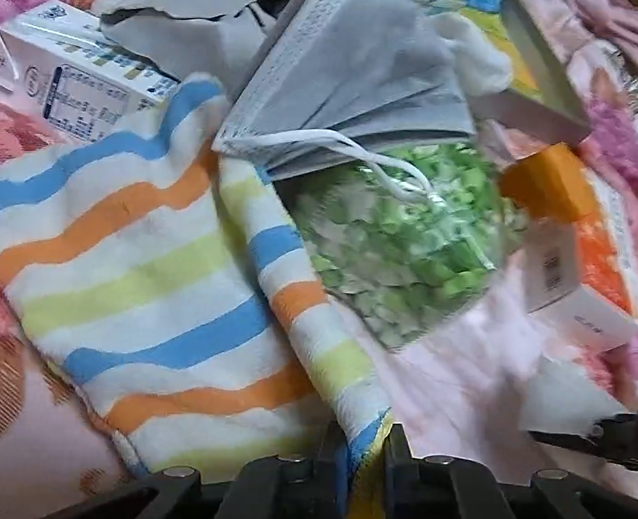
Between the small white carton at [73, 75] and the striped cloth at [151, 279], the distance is eleven centimetres.
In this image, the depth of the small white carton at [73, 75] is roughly nineteen centimetres.
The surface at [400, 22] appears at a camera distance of eighteen centimetres.
